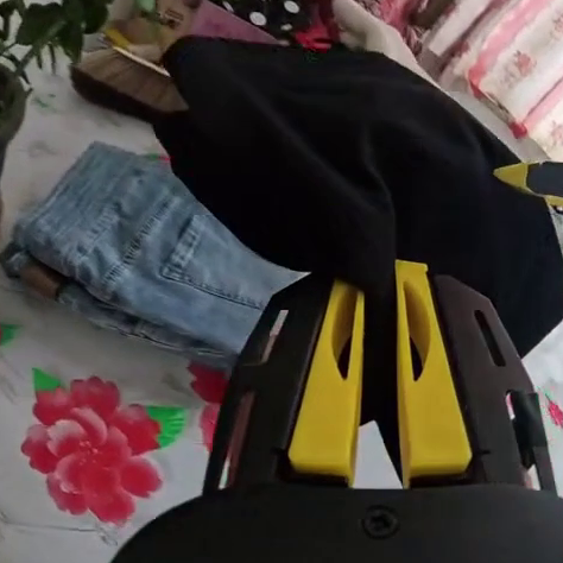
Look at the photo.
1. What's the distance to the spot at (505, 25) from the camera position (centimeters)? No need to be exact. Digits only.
118
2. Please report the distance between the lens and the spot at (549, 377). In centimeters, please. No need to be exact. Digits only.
71
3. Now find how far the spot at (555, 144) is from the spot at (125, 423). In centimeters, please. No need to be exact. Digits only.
219
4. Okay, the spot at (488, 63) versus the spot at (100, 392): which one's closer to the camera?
spot at (100, 392)
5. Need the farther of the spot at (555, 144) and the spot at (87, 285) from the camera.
spot at (555, 144)
